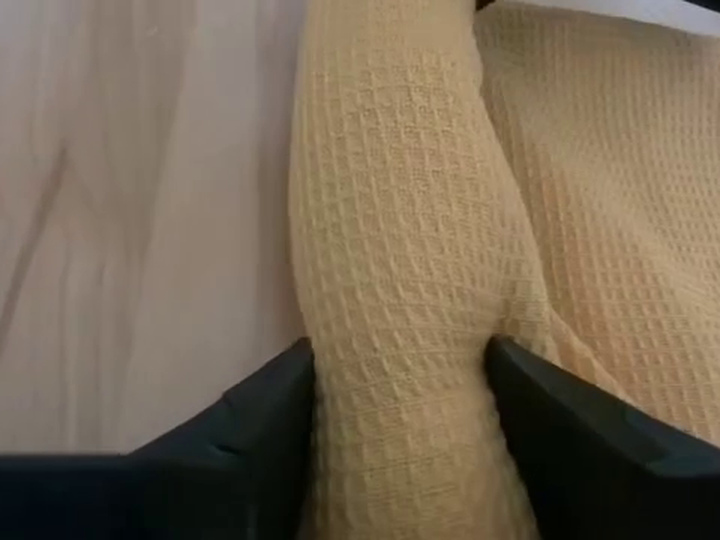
At what distance from the camera does the spot at <210, 50> appear? No need to be exact.
Answer:
0.13 m.
Estimate depth: the spot at <435, 345>. No need to be exact.
Answer:
0.09 m.
How far would I have to move to get from the spot at <210, 50> to the spot at <624, 39> in a straight line? No need to be exact.
Answer:
0.14 m.
From where this photo was taken, how far away is the spot at <392, 116>? No need to be exact.
Answer:
0.11 m.
Compute the depth of the spot at <155, 33> in camera coordinates. No need to be exact.
Answer:
0.13 m.
I need to know: is the spot at <624, 39> nearer the camera than the spot at <372, 327> is?
Answer:
No.
What distance is the spot at <195, 383> from the camera at? No need to be exact.
Answer:
0.10 m.
